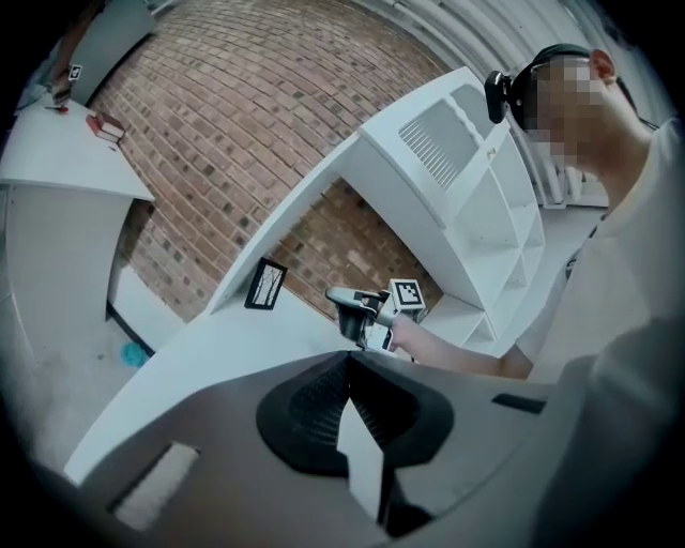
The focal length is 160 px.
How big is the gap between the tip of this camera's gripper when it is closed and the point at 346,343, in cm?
60.0

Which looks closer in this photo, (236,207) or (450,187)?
(450,187)

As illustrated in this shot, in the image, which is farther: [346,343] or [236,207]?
[346,343]

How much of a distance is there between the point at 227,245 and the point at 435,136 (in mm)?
760

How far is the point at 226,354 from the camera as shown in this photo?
0.828ft

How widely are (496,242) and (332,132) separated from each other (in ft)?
2.865

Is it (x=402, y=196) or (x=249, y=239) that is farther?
(x=249, y=239)

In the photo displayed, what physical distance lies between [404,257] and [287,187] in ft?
1.872

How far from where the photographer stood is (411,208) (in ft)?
1.299

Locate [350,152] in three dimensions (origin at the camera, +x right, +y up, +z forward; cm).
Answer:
(1.1, 28.2, 33.0)

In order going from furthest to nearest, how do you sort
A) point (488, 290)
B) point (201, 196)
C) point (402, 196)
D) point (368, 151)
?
point (488, 290) → point (201, 196) → point (402, 196) → point (368, 151)

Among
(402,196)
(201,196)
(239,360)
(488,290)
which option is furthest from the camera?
(488,290)

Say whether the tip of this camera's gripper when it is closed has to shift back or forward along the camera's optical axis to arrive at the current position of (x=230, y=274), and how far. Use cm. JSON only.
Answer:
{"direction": "forward", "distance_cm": 17.5}

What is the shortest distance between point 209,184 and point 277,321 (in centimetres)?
58.9

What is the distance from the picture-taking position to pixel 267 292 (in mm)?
483

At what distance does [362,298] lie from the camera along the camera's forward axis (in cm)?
30.2

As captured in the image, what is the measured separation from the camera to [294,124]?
1.621ft

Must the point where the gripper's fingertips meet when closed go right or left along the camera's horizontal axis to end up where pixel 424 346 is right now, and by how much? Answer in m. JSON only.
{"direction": "right", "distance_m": 0.137}

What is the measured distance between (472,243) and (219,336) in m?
1.044

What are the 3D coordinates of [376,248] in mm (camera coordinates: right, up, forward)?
(128, 100, 677)

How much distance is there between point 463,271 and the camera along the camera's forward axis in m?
0.435

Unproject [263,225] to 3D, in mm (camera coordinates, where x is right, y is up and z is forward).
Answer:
(-156, 89, 282)

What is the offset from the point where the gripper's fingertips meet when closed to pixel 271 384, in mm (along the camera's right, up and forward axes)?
(-41, 4, -51)

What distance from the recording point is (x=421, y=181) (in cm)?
31.4

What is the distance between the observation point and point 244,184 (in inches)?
19.99

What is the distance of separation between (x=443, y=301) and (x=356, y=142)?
0.730 m

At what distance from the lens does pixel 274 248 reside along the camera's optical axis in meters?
0.584
